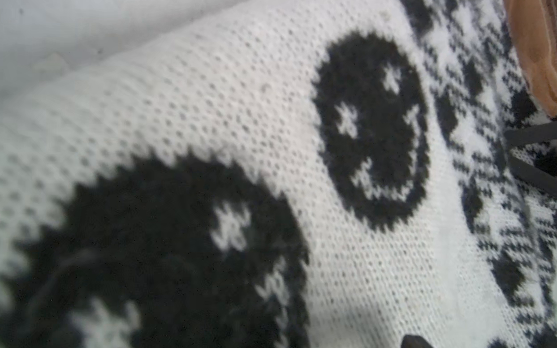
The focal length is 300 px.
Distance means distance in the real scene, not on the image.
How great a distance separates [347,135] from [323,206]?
0.026 meters

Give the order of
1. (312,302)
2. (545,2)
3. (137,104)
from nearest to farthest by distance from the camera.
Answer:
(137,104) → (312,302) → (545,2)

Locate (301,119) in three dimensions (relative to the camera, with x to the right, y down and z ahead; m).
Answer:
(0.007, -0.016, 0.094)

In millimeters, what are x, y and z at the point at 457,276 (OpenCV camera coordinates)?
(81, 44, 141)

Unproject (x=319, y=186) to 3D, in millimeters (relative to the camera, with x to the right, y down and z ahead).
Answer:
(13, 4, 96)

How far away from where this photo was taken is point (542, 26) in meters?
0.268

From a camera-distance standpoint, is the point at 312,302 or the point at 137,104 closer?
the point at 137,104

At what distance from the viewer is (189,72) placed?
7.7 cm

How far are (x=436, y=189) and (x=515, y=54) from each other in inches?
6.56

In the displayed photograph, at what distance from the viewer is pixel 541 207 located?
0.214 m

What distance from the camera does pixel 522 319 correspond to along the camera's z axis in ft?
0.567

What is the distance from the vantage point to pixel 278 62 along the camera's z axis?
91 mm

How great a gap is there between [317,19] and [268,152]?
5.0 cm

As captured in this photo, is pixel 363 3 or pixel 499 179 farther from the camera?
pixel 499 179

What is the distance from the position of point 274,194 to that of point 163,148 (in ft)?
0.104

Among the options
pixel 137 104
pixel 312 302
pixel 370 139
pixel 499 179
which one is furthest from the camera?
pixel 499 179

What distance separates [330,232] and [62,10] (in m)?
0.103

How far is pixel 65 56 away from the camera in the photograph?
0.283ft

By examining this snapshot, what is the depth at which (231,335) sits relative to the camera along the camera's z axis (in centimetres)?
7.6

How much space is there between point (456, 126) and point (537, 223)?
11.1 cm

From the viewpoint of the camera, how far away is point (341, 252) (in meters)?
0.099

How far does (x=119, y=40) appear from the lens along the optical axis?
0.313 feet
